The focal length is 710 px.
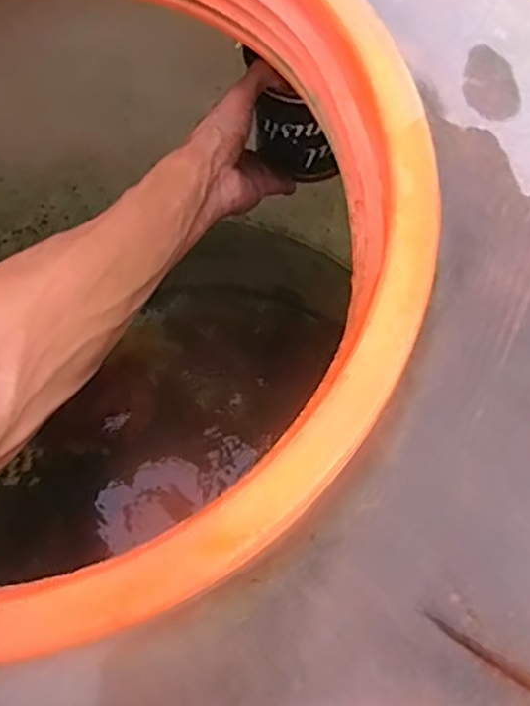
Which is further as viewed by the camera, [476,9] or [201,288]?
[201,288]

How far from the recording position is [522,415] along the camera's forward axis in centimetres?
34.6

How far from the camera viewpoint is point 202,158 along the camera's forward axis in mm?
501

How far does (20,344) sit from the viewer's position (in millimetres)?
345

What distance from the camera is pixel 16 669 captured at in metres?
0.299

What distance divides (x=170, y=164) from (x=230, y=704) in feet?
1.115

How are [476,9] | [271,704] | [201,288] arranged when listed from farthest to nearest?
[201,288]
[476,9]
[271,704]

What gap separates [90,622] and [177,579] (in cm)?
3.3

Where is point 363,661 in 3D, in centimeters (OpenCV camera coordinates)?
(4.3, 13.4, 30.8)

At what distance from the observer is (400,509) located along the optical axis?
12.80 inches

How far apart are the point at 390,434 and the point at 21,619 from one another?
0.575 ft

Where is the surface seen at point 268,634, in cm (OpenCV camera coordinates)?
(0.1, 12.1, 30.4)

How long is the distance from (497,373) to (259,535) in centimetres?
15.5

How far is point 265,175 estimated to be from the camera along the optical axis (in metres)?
0.609

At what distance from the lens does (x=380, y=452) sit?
32.9 centimetres

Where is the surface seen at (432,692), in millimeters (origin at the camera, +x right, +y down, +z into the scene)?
(73, 148, 310)

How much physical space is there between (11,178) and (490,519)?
0.815 m

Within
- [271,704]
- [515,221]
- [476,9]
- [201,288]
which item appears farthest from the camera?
[201,288]

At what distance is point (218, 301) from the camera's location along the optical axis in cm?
129.9

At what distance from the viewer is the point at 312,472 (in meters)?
0.273

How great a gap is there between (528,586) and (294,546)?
0.107 meters

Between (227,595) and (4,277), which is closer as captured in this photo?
(227,595)

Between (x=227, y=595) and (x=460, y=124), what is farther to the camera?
(x=460, y=124)
